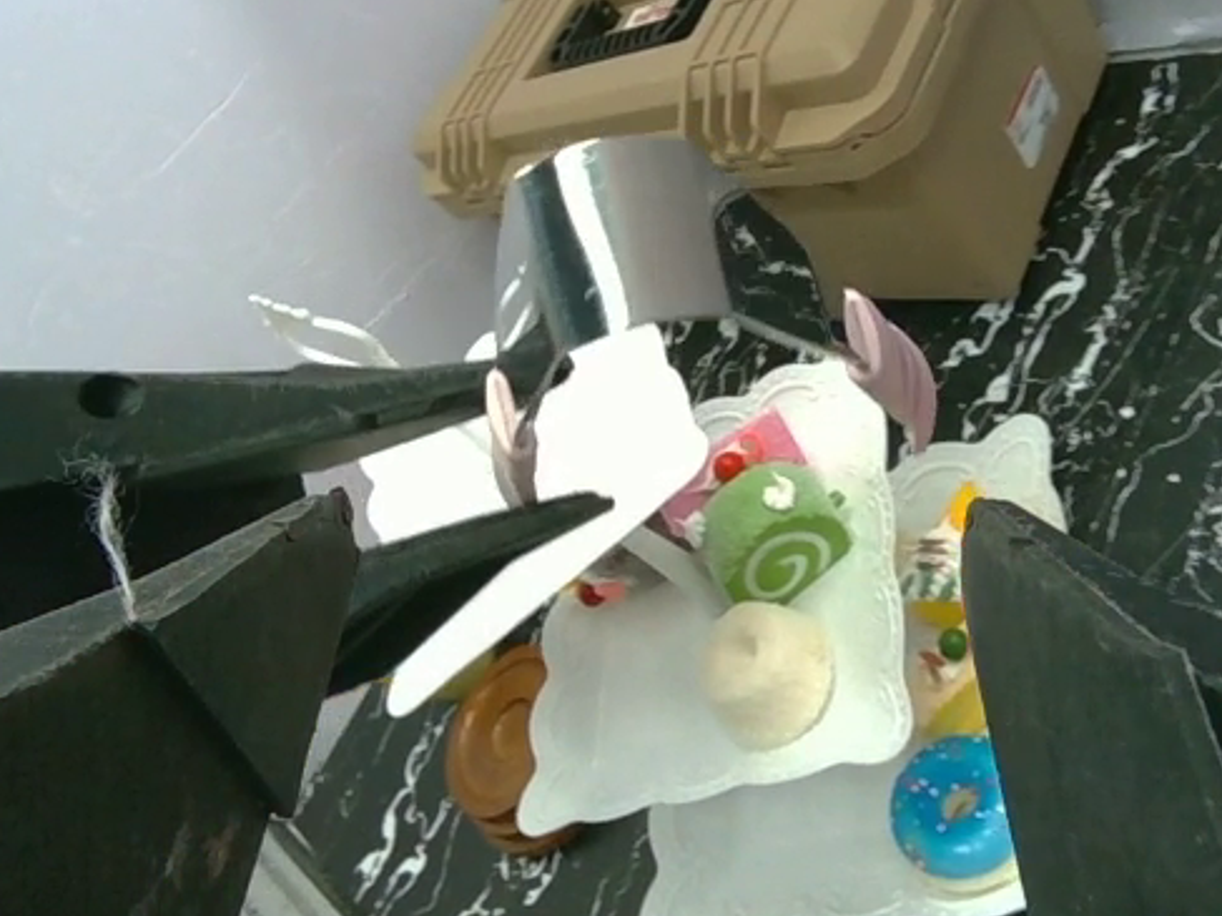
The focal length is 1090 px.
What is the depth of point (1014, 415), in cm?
60.8
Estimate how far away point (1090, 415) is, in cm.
57.9
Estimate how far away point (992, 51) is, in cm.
60.0
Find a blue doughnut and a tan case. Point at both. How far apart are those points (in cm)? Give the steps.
Blue doughnut: at (952, 839), depth ≈ 46.2 cm
Tan case: at (826, 18), depth ≈ 53.3 cm
Offset across the image ≈ 37.7 cm
Depth offset = 53.3 − 46.2 = 7.1 cm
Straight-line distance = √(offset across the image² + depth offset²) = √(37.7² + 7.1²) = 38.4 cm
